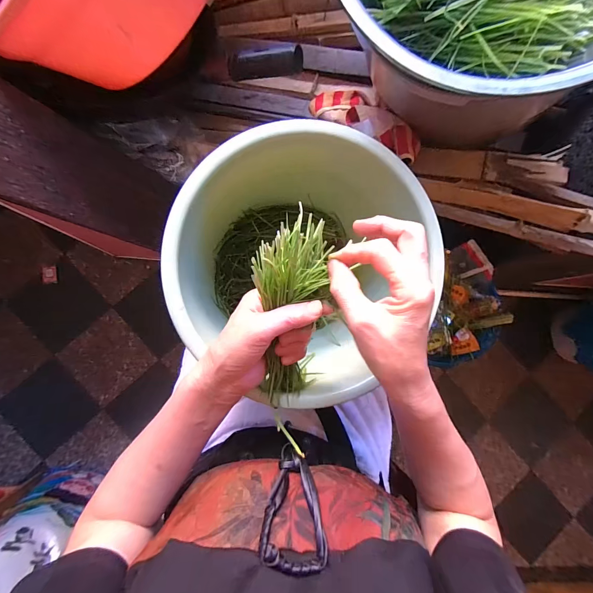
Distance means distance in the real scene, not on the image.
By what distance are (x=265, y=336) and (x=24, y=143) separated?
44.1cm

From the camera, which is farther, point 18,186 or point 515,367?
point 515,367

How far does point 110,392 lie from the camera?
3.185 feet

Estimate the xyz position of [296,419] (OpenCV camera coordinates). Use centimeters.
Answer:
(0.0, 19.0, 47.1)

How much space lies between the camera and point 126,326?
3.319 feet

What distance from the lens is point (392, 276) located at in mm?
233

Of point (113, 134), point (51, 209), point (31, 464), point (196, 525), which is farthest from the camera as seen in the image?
point (31, 464)

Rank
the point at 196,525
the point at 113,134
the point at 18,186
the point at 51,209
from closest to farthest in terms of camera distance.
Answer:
the point at 196,525
the point at 18,186
the point at 51,209
the point at 113,134

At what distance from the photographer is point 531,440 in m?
1.146

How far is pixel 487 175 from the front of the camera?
1.637ft

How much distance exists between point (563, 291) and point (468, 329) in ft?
1.750

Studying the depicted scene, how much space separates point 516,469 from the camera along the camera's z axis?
3.543 ft

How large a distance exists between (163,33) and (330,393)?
53.3 centimetres

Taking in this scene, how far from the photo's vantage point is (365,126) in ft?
1.612

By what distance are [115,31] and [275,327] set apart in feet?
1.487

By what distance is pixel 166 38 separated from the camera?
43.5cm

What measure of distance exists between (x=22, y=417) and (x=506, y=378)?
166.9cm

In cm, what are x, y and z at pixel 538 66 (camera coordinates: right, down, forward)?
(26.0, -24.7, 34.0)

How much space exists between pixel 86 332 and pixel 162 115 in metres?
0.774

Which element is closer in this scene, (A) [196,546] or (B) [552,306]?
(A) [196,546]

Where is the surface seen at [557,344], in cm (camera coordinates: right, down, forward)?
(91.5, 17.1, 109.4)

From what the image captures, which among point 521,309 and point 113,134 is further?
point 521,309

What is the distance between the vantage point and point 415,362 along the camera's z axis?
0.238 meters
